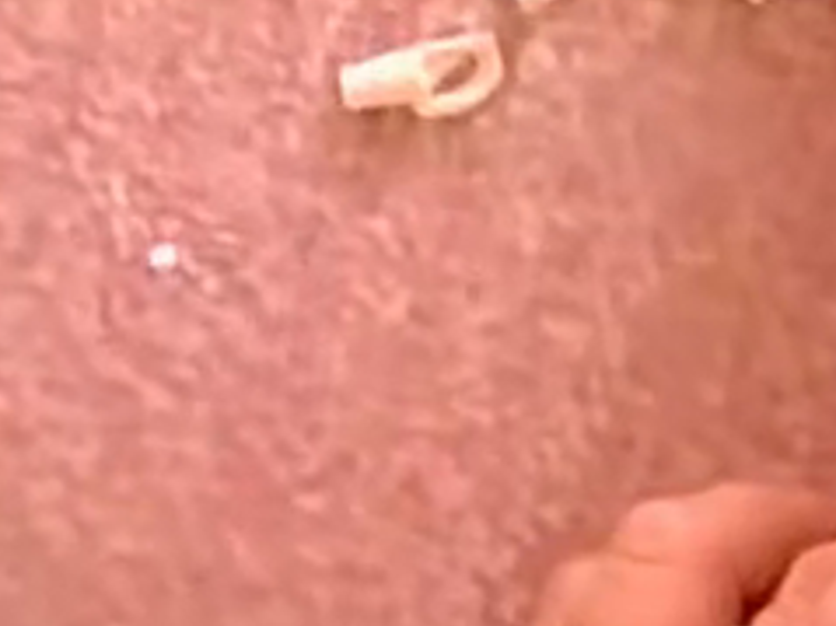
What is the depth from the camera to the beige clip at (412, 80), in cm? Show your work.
Opposite edges: (341, 103), (505, 65)
Physical size across the view ≈ 2.6 cm
Size in pixels = √((505 − 341)² + (103 − 65)²) = 168 px
Focal length ≈ 2250 px
Distance from the camera = focal length × physical size ÷ size in pixels = 2250 × 2.6 ÷ 168 = 34.8 cm
